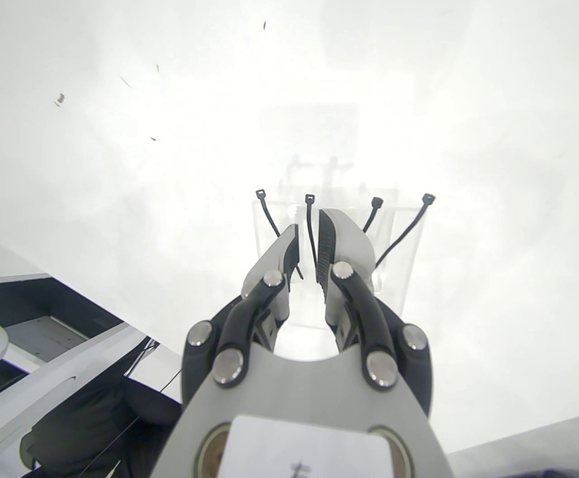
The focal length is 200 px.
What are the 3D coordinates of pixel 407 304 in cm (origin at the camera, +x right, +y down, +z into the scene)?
(8.6, 6.9, 17.2)

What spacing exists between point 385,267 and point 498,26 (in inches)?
6.03

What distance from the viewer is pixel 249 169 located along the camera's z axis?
152 mm

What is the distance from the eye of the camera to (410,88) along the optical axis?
0.389 feet

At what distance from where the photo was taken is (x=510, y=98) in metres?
0.11

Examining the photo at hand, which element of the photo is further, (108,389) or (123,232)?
(108,389)

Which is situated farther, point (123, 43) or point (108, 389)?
point (108, 389)

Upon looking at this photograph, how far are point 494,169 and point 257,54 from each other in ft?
0.54

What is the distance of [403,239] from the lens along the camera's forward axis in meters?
0.15

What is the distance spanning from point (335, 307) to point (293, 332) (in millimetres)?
145

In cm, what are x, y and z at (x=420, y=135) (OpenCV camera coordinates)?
(7.1, -5.5, 12.6)

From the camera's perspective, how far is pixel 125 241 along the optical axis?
19.8 cm

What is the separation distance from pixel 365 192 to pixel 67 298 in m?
0.75

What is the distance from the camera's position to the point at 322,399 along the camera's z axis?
0.172ft

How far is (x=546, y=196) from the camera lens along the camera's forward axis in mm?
127

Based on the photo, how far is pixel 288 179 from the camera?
15.0 cm

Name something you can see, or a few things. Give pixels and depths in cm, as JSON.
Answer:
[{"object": "table", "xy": [135, 189], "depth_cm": 17.4}]

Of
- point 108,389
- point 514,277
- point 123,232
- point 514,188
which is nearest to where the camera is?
point 514,188
